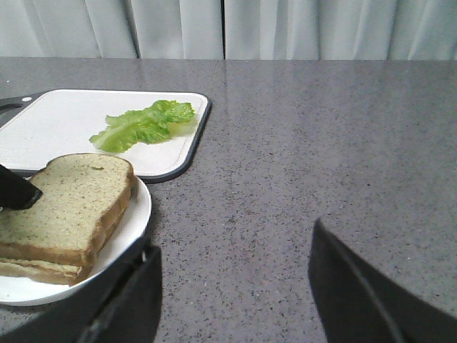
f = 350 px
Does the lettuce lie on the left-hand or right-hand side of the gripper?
Left.
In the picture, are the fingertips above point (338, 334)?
Yes.
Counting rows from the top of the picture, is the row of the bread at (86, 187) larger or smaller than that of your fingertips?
Smaller.
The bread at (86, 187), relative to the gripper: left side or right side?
Left.
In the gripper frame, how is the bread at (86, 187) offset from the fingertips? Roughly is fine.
15 cm left / 8 cm down / 23 cm forward.
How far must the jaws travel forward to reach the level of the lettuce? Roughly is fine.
39 cm.
